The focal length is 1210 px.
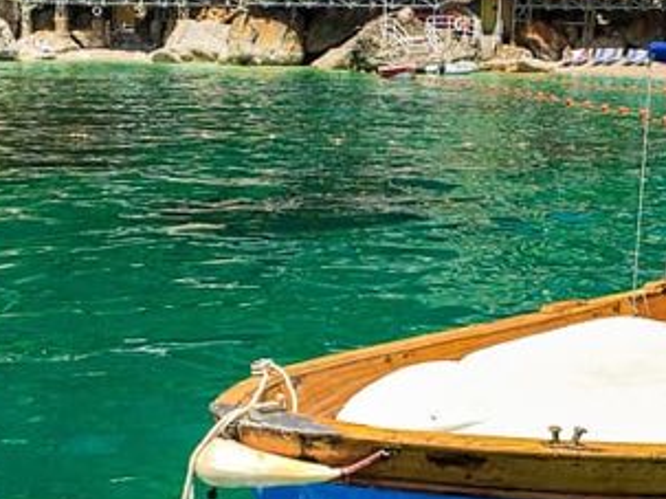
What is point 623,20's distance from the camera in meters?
61.8

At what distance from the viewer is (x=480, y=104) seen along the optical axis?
133 feet

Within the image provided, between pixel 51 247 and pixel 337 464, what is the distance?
12.4m

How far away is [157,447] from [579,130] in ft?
83.1

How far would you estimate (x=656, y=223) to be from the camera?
63.3 ft

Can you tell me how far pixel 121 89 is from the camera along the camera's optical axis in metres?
45.4

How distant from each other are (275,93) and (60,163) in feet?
65.9

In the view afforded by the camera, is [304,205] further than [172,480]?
Yes

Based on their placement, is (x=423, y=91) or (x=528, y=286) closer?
(x=528, y=286)

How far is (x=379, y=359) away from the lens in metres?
7.17

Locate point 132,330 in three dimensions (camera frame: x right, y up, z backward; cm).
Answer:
(-205, -84, -1260)

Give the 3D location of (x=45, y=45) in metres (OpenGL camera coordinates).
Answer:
(-14.77, 10.50, -63.88)

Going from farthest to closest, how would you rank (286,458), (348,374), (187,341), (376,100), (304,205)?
1. (376,100)
2. (304,205)
3. (187,341)
4. (348,374)
5. (286,458)

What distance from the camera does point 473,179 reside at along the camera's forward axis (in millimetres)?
23783

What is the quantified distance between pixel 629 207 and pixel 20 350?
1200 cm

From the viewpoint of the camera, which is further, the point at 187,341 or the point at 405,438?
the point at 187,341

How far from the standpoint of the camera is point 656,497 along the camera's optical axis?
18.0 feet

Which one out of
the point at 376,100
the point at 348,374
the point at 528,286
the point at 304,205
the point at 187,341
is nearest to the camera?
the point at 348,374

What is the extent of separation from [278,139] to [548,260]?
49.1ft

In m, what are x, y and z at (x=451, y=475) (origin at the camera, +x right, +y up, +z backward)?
(0.52, -0.99, -5.24)

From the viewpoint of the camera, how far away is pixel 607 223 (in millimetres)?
19140

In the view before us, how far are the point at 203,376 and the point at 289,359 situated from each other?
921mm

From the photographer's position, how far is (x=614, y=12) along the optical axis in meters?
62.3
